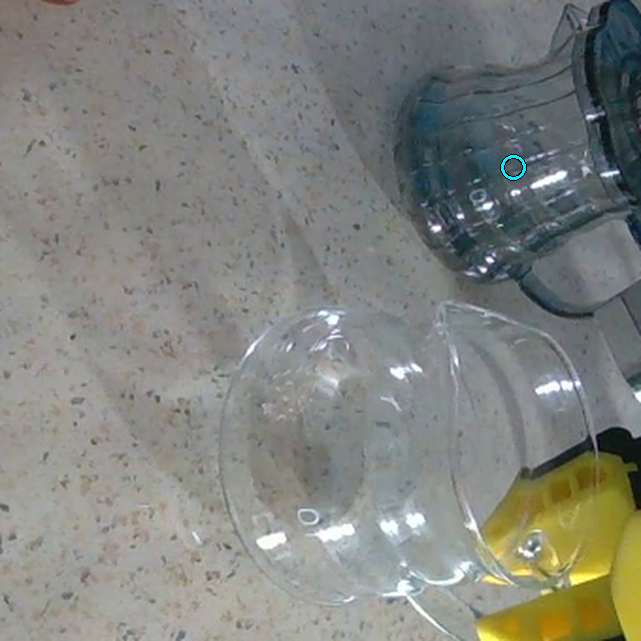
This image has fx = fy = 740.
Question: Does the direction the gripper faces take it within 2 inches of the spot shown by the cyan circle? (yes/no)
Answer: no

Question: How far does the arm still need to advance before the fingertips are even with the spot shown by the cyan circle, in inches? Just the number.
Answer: 9.0

